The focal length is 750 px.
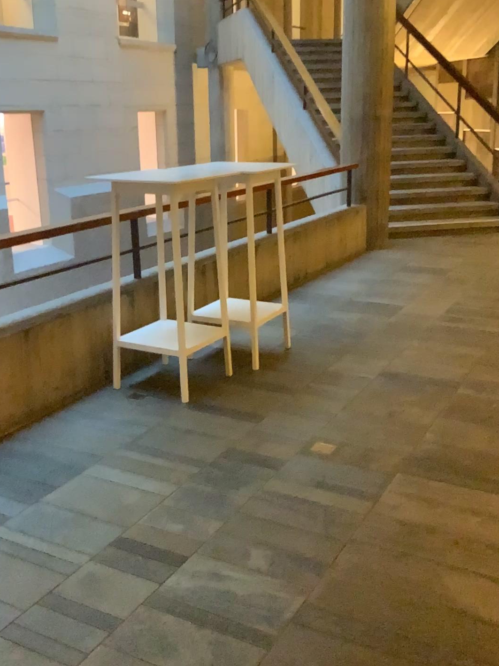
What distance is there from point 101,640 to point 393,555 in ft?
3.33

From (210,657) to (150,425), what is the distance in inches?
65.2

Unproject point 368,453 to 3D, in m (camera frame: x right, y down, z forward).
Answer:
(0.53, 0.53, 3.41)

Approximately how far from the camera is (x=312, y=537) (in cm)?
277

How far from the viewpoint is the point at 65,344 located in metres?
4.04

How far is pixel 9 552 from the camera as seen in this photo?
8.83ft

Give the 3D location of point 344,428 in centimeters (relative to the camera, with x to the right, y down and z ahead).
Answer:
(45, 46, 367)

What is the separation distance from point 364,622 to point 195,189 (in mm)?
2424

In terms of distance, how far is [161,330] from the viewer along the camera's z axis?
4.25 meters

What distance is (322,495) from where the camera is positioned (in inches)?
121

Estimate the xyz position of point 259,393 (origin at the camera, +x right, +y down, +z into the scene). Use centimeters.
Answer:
(5, 33, 411)

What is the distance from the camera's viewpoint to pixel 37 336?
12.5 ft

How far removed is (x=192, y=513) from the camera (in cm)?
295

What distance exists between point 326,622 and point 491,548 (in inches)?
28.1

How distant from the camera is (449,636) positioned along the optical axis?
7.40 feet

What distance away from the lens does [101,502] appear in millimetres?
3022

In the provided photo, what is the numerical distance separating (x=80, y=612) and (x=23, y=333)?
1.71m
